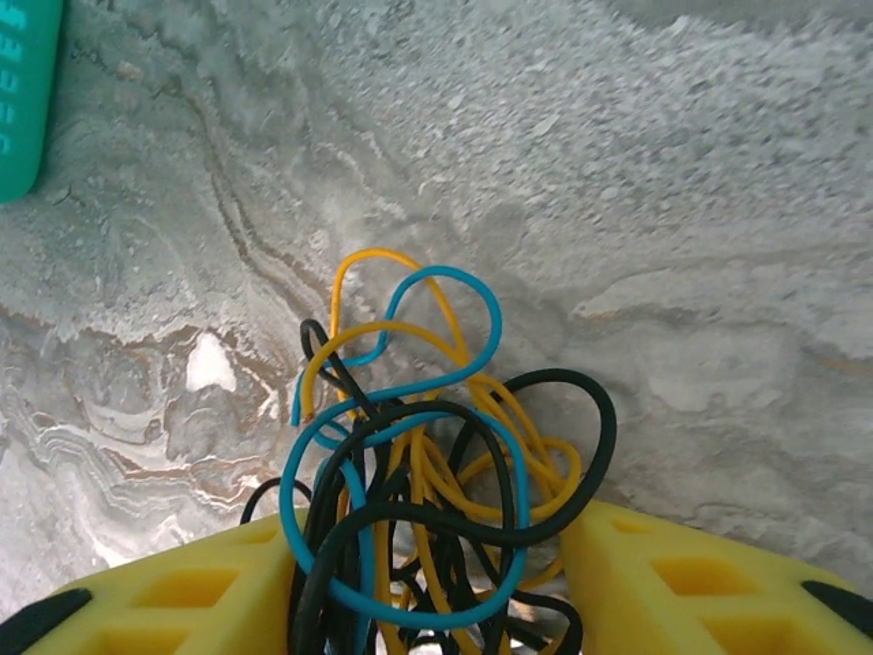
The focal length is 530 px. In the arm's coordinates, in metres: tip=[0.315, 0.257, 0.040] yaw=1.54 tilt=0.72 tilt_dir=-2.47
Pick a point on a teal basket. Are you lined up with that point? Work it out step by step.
Teal basket: pixel (25, 105)
Going straight down, the gripper lands at: (444, 529)
Error right in the picture ≈ -0.168 m
Error up in the picture ≈ 0.124 m
Picture right, in the arm's axes = (cos(yaw), sin(yaw)) = (cos(1.54), sin(1.54)) = (0.031, 1.000)
Picture up, in the arm's axes = (-sin(yaw), cos(yaw)) = (-1.000, 0.031)
Move = error right × picture right + error up × picture up = -0.168 × (0.031, 1.000) + 0.124 × (-1.000, 0.031) = (-0.129, -0.164) m
New position = tip + move = (0.315, 0.257) + (-0.129, -0.164) = (0.186, 0.093) m
Distance to move = √((-0.129)² + (-0.164)²) = 0.209 m
Lined up (within 0.02 m)? 0.209 ≥ 0.02, so no
